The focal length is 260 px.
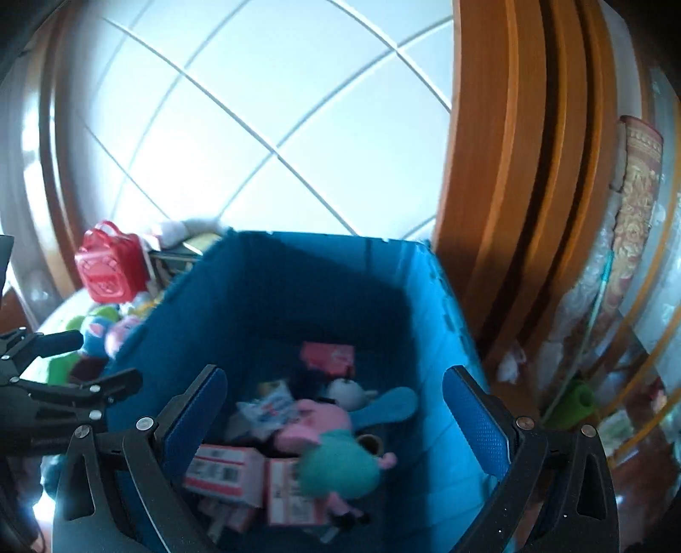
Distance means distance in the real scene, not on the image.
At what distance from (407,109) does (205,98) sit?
1.728 ft

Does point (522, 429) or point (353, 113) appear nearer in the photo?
point (522, 429)

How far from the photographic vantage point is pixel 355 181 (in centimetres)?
59.8

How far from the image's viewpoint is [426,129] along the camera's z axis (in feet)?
1.58

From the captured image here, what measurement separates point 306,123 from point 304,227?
280 mm

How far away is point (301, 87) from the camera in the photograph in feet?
1.59

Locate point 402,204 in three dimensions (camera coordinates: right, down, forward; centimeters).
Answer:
(16.1, -21.1, 59.9)

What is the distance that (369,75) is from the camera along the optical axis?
1.439 ft

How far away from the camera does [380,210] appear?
623mm

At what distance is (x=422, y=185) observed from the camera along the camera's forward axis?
0.56 metres

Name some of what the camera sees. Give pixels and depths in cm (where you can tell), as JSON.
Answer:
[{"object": "white plush", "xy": [347, 393]}, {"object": "teal dress", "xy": [332, 451]}, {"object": "blue spoon-shaped scoop", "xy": [383, 410]}, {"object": "small brown roll", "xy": [369, 445]}, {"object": "white tiled floor", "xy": [264, 106], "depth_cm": 52.3}]

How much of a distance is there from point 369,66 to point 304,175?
321mm

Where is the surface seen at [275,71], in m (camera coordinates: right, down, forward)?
(-0.149, -0.542, 0.466)

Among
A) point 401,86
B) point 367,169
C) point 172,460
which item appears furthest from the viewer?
point 367,169

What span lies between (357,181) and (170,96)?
2.071 ft

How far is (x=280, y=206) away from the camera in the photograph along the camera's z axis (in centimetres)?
67.2

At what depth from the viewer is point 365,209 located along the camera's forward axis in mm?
633

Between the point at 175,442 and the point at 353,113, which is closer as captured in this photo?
the point at 175,442
